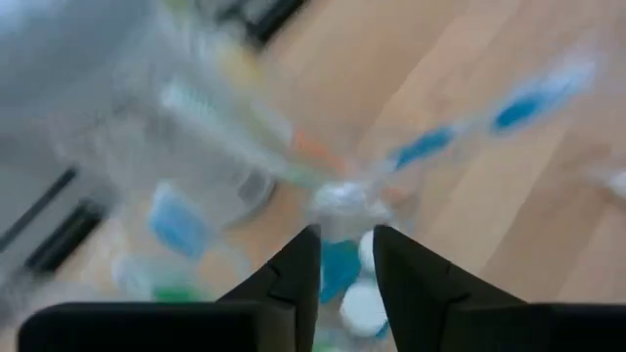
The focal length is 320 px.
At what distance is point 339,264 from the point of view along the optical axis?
0.246 meters

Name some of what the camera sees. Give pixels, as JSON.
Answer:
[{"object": "clear-wrapped toothbrush", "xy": [344, 207]}]

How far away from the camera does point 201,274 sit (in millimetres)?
269

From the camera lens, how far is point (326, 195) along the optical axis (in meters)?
0.272

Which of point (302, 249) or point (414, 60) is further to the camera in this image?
point (414, 60)

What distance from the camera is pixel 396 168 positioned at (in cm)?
26.8

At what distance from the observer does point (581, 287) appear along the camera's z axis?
0.212 metres

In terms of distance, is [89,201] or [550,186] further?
[89,201]

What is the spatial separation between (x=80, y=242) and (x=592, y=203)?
17.15 inches

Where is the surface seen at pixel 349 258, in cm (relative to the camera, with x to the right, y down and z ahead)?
(2.7, 6.2, 24.6)

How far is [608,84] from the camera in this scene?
258 mm

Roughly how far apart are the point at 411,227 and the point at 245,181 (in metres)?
0.145

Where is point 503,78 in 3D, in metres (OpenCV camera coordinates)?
(0.166, -0.089, 0.279)

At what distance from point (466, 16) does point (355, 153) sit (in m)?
0.181

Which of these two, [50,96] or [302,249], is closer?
[302,249]

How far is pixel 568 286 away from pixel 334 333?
165 mm

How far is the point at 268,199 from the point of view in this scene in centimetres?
28.1

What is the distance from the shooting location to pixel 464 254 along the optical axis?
0.768 feet
